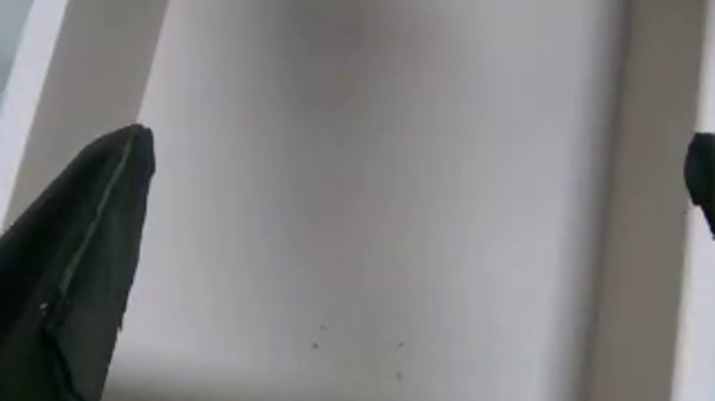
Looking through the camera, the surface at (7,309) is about 85 mm away.
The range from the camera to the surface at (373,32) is 519 mm.
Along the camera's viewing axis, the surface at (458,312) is 482 mm out.
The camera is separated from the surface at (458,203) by 496 mm.
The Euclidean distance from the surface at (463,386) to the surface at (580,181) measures 158 mm.
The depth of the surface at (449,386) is 473 mm.
